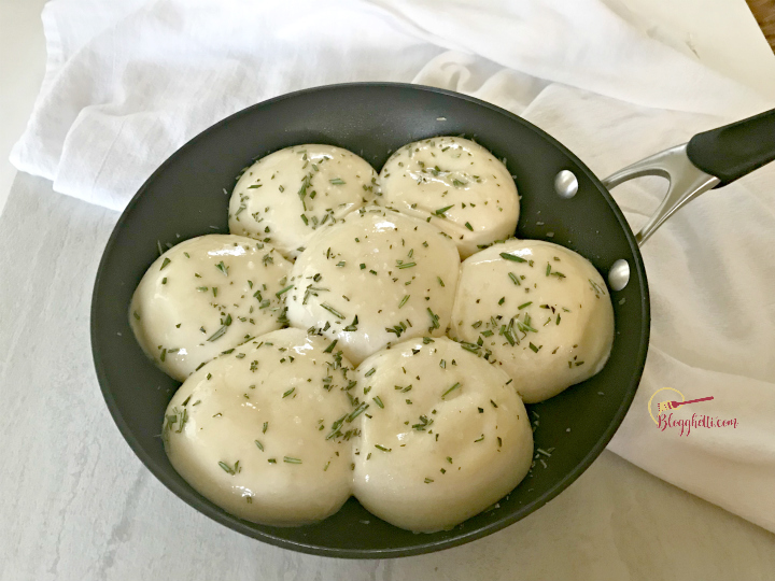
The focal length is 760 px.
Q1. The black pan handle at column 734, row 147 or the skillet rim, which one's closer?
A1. the skillet rim

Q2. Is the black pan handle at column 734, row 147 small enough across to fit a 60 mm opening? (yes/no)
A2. yes

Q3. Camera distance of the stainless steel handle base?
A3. 383 mm

